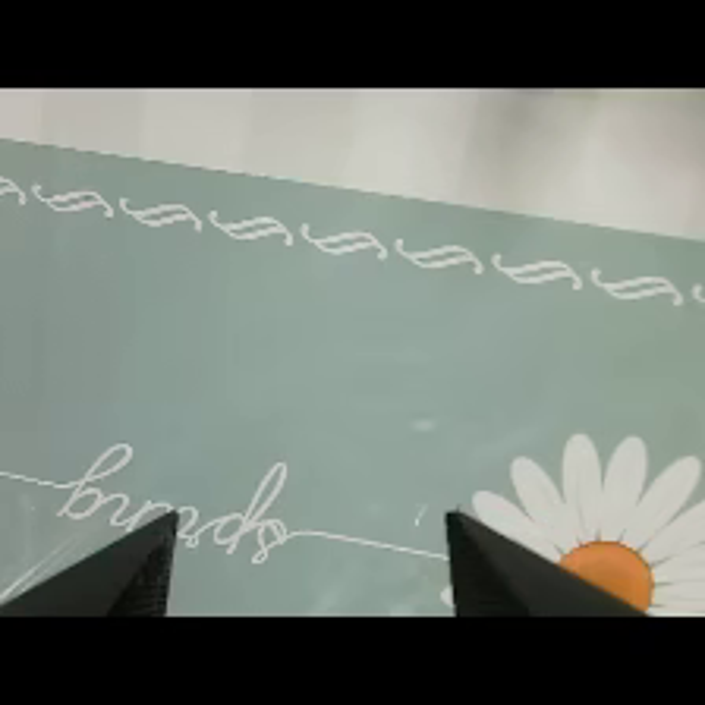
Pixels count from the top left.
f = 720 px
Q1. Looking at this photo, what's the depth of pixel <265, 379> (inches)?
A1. 11.3 in, roughly.

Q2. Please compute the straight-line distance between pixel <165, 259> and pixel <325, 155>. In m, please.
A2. I'd say 0.073 m.

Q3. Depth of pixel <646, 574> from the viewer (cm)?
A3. Looks like 28.3 cm.

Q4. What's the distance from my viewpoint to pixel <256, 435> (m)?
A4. Somewhere near 0.293 m.

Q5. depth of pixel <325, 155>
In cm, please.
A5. Pixel <325, 155> sits about 26.5 cm away.

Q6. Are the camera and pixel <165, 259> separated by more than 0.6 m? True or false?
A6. False.

